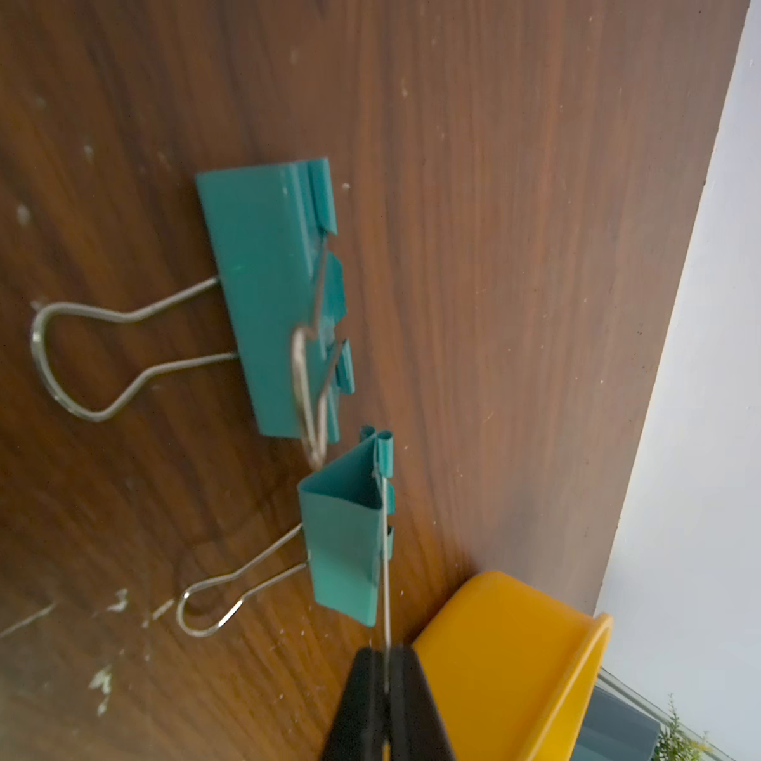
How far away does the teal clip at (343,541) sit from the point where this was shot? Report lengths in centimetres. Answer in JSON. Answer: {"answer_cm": 11}
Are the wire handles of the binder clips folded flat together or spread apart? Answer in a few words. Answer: Spread apart
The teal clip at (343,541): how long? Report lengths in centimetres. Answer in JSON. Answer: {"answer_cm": 5}
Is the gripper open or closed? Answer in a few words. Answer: Closed, on a wire handle
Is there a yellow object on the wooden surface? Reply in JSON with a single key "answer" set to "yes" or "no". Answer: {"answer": "yes"}
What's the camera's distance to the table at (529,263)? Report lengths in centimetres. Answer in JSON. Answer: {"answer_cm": 18}
